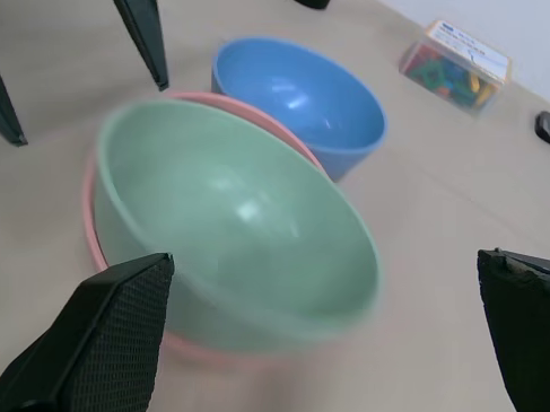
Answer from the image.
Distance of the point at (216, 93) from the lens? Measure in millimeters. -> 280 mm
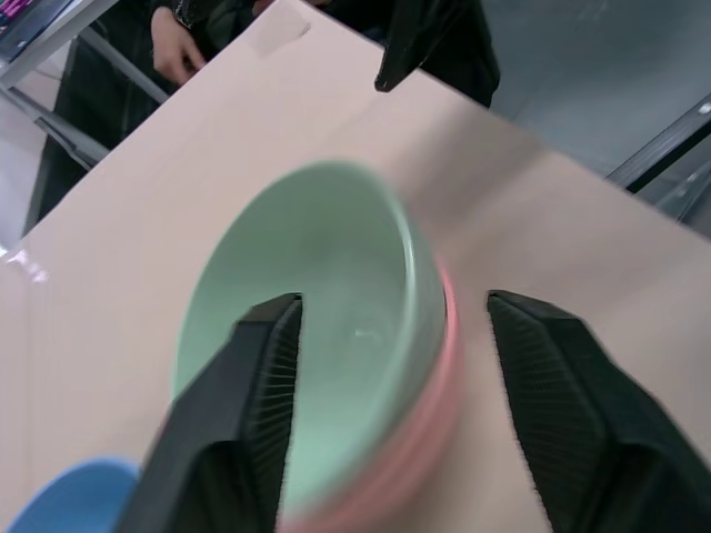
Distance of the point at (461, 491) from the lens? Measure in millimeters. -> 158 mm
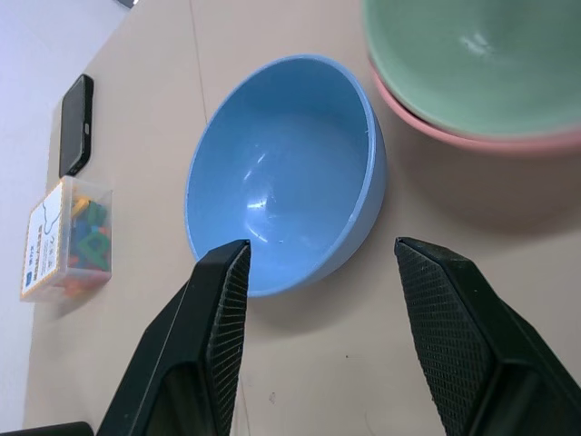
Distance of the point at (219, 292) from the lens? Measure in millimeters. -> 70 mm
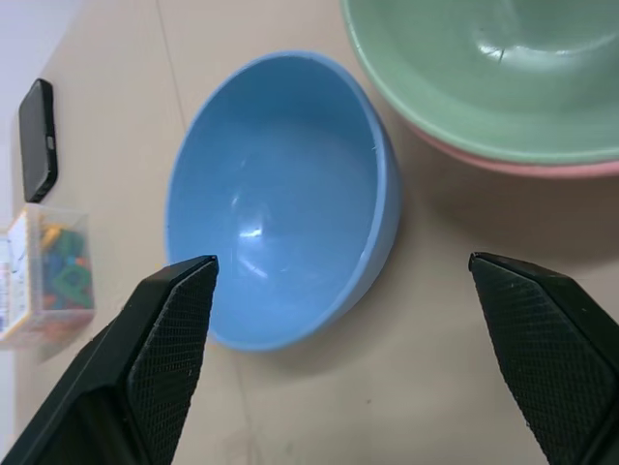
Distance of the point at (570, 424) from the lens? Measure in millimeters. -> 65 mm
